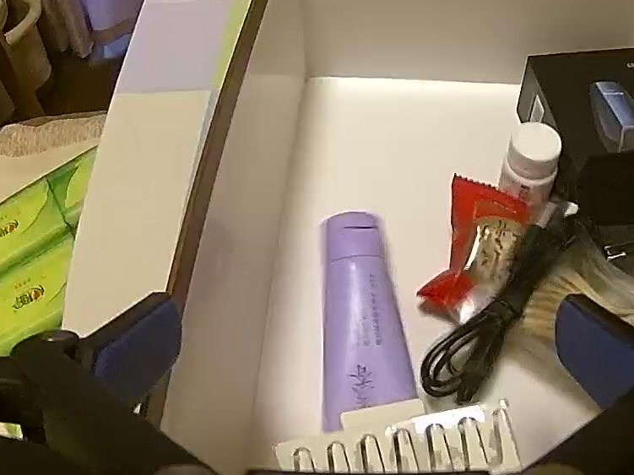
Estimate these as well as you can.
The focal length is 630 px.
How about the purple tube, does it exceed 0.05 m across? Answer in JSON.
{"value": false}

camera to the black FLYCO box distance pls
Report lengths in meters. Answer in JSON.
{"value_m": 0.307}

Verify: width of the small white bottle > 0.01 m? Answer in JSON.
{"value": true}

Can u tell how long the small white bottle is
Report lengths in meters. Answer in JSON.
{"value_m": 0.038}

